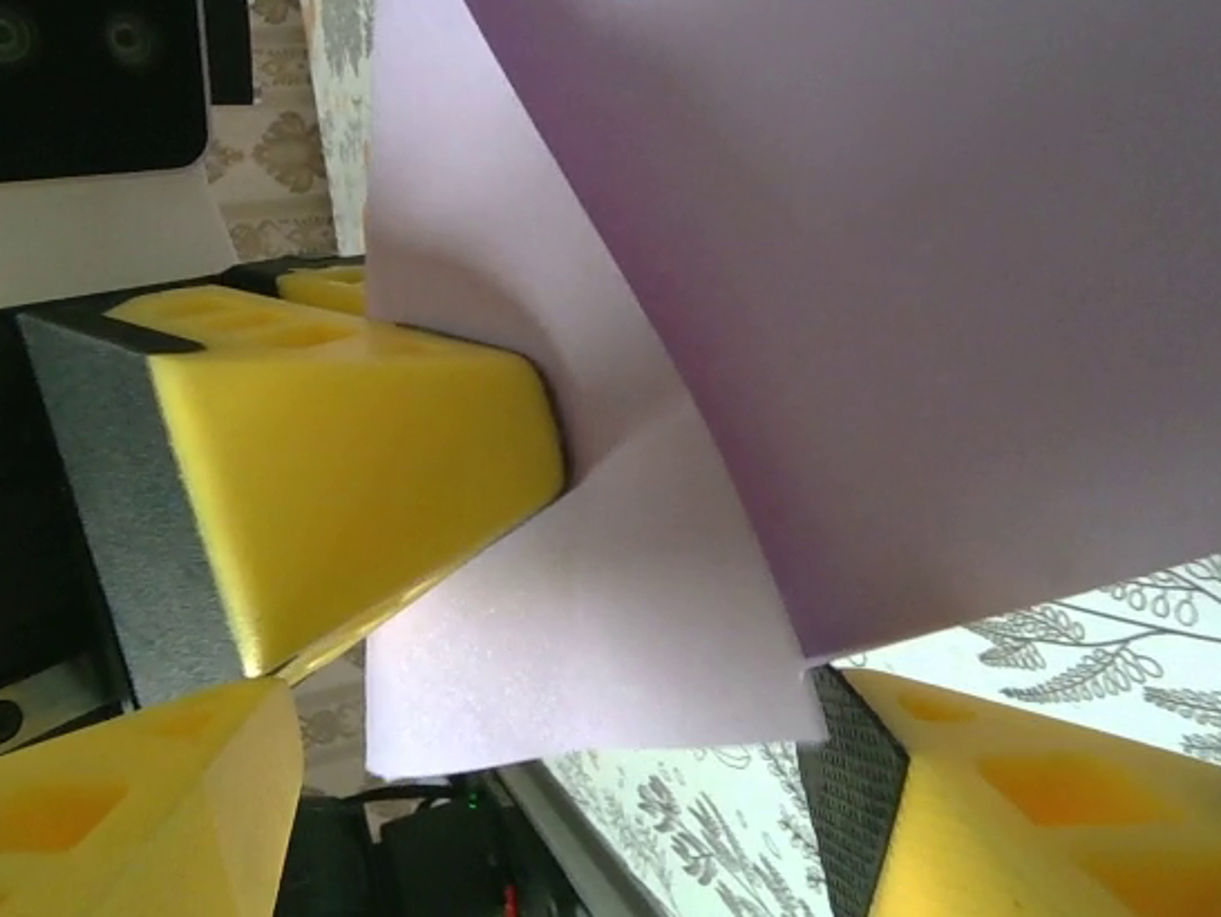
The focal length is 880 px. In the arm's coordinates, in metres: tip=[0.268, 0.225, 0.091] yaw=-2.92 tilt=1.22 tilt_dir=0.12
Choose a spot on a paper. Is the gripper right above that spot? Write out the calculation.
Paper: at (490, 240)
Where the gripper would land: (1099, 561)
Offset right in the image ≈ -0.015 m
Offset up in the image ≈ 0.048 m
Image right, in the arm's axes = (cos(yaw), sin(yaw)) = (cos(-2.92), sin(-2.92)) = (-0.976, -0.220)
Image up, in the arm's axes = (-sin(yaw), cos(yaw)) = (0.220, -0.976)
Move = offset right × image right + offset up × image up = -0.015 × (-0.976, -0.220) + 0.048 × (0.220, -0.976) = (0.025, -0.044) m
Goal = tip + move = (0.268, 0.225) + (0.025, -0.044) = (0.293, 0.181) m
Length of the move = √(0.025² + (-0.044)²) = 0.051 m
Lined up (within 0.02 m)? 0.051 ≥ 0.02, so no
